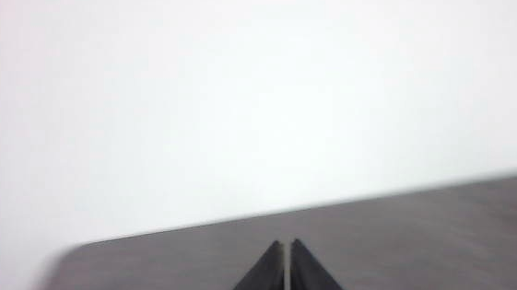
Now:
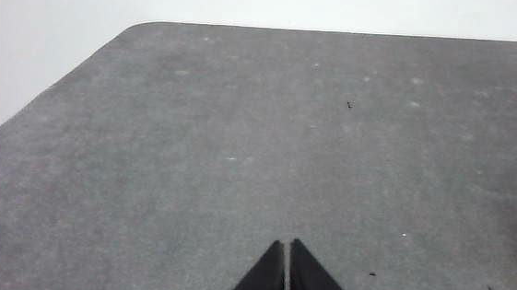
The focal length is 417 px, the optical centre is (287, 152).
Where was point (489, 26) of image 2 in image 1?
[356, 188]
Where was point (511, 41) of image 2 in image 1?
[376, 195]
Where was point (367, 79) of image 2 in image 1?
hidden
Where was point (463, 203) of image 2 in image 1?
out of view
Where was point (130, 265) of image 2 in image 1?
out of view
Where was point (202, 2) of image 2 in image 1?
[108, 223]
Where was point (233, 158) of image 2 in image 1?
out of view
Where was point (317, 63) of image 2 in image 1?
[223, 268]
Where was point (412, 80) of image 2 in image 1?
hidden
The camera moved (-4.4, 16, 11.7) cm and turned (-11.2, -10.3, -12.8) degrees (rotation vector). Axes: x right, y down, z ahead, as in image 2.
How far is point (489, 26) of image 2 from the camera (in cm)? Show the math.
Match in image 1: (356, 188)
Lens distortion: small
Corrected for the turn = (356, 188) rotated by (11.2, 10.3, 12.8) degrees = (435, 130)
Shift in y = 130 − 26 = 104 px
Pixels from centre = 130 − 152 = -22 px
Depth = (focal length × move down − pixels from centre × move ahead) ÷ shift = (417 × 16 − (-22) × 11.7) ÷ 104 = (6672 − (-257.4)) ÷ 104 = 6929.4 ÷ 104 = 66.6 cm
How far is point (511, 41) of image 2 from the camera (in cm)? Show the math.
Match in image 1: (376, 195)
Lens distortion: small
Corrected for the turn = (376, 195) rotated by (11.2, 10.3, 12.8) degrees = (454, 142)
Shift in y = 142 − 41 = 101 px
Pixels from centre = 142 − 152 = -10 px
Depth = (focal length × move down − pixels from centre × move ahead) ÷ shift = (417 × 16 − (-10) × 11.7) ÷ 101 = (6672 − (-117)) ÷ 101 = 6789 ÷ 101 = 67.2 cm
